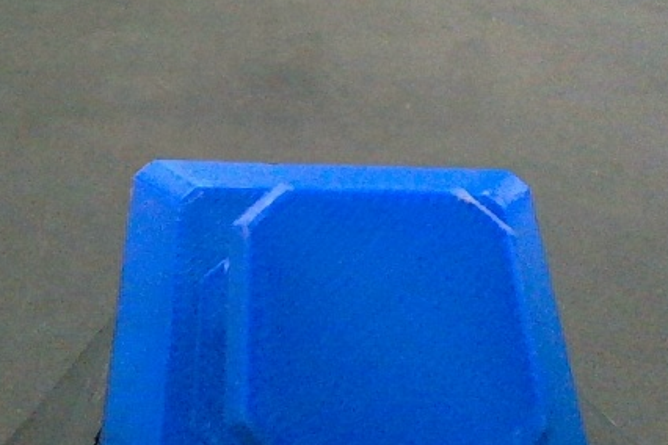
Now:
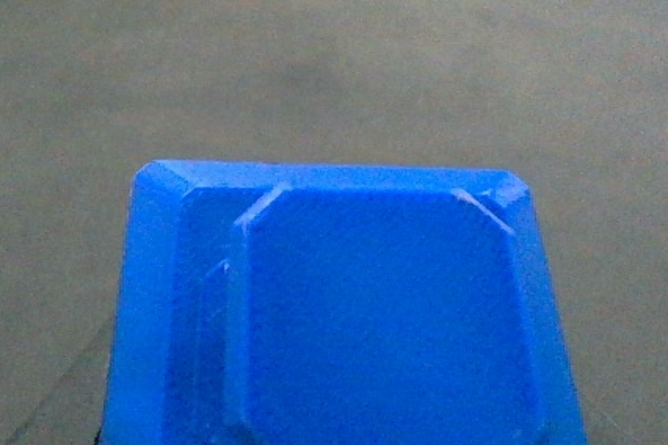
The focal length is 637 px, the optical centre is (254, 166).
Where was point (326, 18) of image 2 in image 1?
[315, 11]
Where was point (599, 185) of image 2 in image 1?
[596, 200]
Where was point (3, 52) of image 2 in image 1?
out of view
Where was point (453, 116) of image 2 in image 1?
[444, 122]
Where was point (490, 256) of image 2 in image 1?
on the gripper
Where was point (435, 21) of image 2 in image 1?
[428, 13]
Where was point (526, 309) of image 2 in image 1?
on the gripper
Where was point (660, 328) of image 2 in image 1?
[657, 366]
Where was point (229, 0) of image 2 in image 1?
out of view
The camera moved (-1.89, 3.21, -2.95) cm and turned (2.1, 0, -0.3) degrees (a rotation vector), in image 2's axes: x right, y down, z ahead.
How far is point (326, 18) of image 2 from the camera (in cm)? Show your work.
Same point in image 1: (315, 11)
Lens distortion: small
With the camera's turn undone = (315, 11) rotated by (-2.1, 0, 0.3) degrees = (315, 36)
Shift in y = 36 - 18 = 18 px
Pixels from centre = 36 - 166 = -130 px
Depth = (focal length · move down - pixels from centre · move ahead) / shift = (637 · 3.21 - (-130) · (-2.95)) / 18 = (2044.77 - 383.5) / 18 = 1661.27 / 18 = 92.3 cm
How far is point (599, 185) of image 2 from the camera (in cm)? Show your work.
Same point in image 1: (596, 200)
Lens distortion: small
With the camera's turn undone = (596, 200) rotated by (-2.1, 0, 0.3) degrees = (597, 225)
Shift in y = 225 - 185 = 40 px
Pixels from centre = 225 - 166 = 59 px
Depth = (focal length · move down - pixels from centre · move ahead) / shift = (637 · 3.21 - 59 · (-2.95)) / 40 = (2044.77 - (-174.05)) / 40 = 2218.82 / 40 = 55.5 cm
